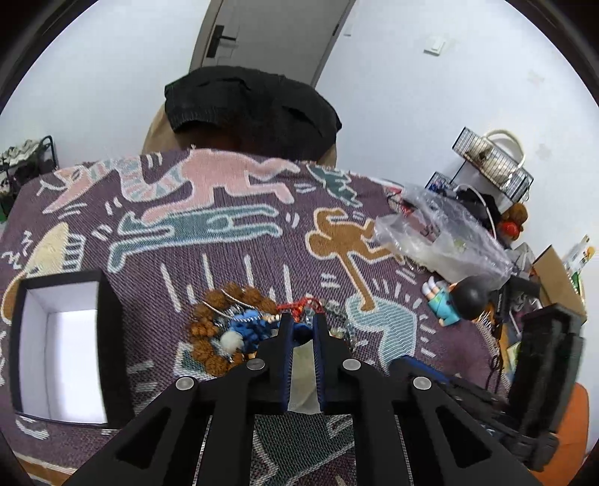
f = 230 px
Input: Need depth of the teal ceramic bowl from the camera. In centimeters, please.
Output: not in this picture
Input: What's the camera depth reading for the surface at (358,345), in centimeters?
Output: 23.4cm
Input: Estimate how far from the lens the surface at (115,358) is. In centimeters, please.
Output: 11.9cm
